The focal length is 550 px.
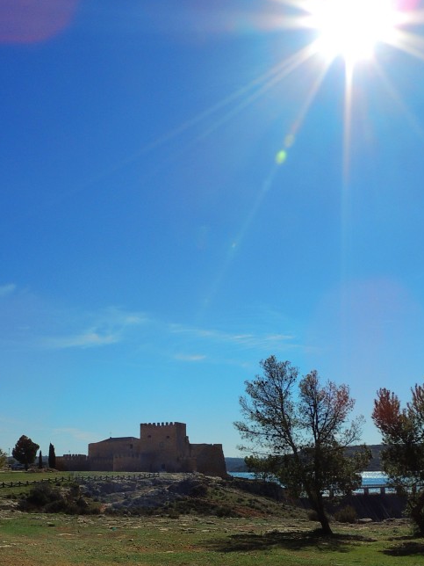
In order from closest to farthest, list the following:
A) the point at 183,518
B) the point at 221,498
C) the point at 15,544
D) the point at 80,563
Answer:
the point at 80,563 → the point at 15,544 → the point at 183,518 → the point at 221,498

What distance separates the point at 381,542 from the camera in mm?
22726

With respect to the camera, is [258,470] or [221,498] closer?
[258,470]

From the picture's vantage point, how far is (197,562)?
14977 mm

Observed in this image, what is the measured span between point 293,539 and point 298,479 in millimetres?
3725

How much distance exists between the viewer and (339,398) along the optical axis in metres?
27.0

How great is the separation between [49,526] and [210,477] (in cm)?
3663

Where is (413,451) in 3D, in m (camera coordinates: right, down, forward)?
(9.73, 8.20, 26.59)

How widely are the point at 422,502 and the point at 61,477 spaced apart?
125ft

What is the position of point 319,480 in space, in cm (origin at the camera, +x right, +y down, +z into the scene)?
(514, 947, 2589)

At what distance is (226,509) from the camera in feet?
129

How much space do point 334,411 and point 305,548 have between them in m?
8.62

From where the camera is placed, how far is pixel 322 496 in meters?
26.6

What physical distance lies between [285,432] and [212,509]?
55.7 feet

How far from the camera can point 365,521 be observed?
1681 inches

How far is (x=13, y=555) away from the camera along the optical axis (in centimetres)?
1562

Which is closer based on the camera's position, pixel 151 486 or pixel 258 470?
pixel 258 470

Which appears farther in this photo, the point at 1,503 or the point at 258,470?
the point at 1,503

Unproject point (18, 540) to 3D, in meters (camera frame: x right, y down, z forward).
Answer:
(-7.29, 9.74, 19.60)

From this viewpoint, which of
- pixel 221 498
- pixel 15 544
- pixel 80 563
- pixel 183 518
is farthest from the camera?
pixel 221 498

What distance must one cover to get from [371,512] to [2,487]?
37169mm

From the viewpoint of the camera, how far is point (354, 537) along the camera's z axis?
988 inches

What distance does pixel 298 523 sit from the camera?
116ft
